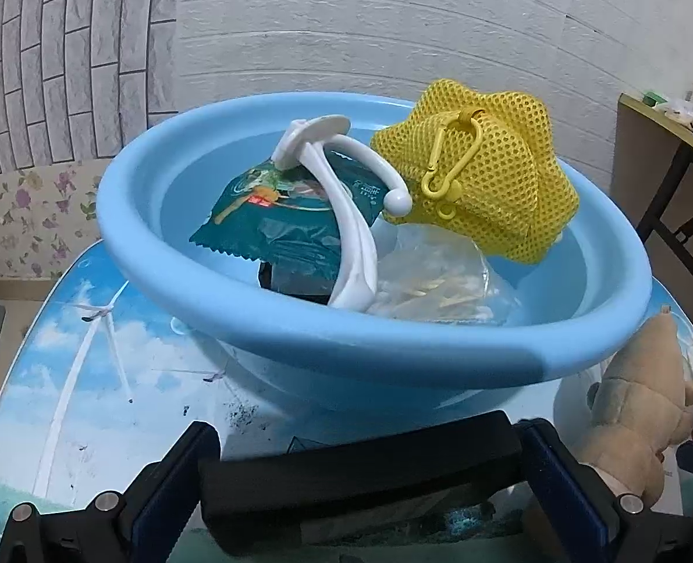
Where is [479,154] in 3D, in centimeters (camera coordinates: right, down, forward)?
(6.0, -6.0, 15.1)

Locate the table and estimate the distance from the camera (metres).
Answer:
[75, 398], 0.138 metres

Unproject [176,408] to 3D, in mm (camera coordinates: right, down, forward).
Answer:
(-80, 56, 145)

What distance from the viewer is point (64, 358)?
155 millimetres

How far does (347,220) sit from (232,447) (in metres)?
0.10

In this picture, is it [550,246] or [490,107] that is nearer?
[490,107]

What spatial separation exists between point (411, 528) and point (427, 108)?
200 mm

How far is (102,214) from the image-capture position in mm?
89

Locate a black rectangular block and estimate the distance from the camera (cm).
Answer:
(360, 476), 7.8 cm

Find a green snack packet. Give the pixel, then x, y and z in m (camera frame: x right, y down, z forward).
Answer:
(279, 217), at (-0.019, -0.018, 0.100)

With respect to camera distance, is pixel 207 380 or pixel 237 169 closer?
pixel 207 380

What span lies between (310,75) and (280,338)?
631mm

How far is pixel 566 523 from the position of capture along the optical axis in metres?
0.06

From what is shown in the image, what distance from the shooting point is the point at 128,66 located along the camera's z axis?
0.50 meters

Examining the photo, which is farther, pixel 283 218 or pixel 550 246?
pixel 550 246

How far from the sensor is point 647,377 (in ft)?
0.34

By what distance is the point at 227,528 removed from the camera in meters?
0.07

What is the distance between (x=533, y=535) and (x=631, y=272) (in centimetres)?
11.2

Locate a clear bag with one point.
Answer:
(441,281)

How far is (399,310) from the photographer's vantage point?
134 mm

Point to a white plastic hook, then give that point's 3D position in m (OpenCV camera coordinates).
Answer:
[343, 211], at (-0.001, -0.020, 0.099)

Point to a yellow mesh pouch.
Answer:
[488,177]

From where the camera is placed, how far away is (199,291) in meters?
0.07
